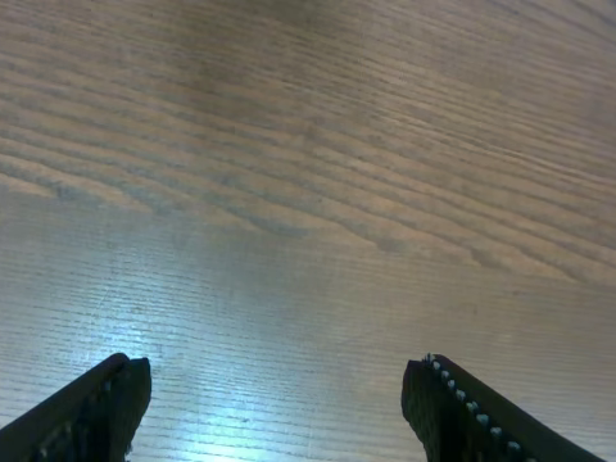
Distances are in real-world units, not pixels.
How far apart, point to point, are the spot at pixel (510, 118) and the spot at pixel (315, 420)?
Approximately 27.5 cm.
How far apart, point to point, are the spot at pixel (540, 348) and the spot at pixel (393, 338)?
Approximately 13.7 cm.
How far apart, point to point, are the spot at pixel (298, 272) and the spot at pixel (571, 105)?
Approximately 25.7 cm.
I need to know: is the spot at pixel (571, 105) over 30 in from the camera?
No.
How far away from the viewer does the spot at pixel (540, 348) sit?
Approximately 36.2 cm.
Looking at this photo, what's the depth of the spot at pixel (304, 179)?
Approximately 29.2 cm.
